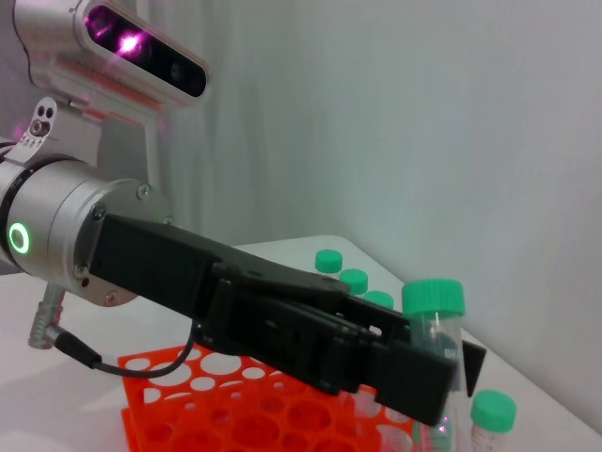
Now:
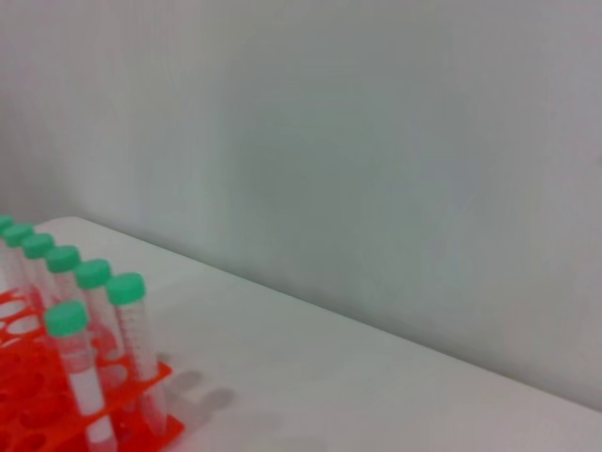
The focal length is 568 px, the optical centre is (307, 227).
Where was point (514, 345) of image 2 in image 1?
out of view
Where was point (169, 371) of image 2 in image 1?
out of view
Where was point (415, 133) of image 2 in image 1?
out of view
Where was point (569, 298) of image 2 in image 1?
out of view
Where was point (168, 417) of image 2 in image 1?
out of view
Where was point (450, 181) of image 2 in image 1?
out of view
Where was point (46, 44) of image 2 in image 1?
[382, 69]
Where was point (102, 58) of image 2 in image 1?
[442, 99]
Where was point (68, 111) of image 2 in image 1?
[378, 136]
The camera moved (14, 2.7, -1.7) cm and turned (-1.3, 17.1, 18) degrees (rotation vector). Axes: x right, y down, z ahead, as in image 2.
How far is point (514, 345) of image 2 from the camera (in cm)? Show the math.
Same point in image 1: out of view, so can't triangulate
Depth ≈ 46.9 cm
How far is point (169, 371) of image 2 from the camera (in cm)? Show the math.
Same point in image 1: out of view, so can't triangulate
Depth ≈ 40.6 cm
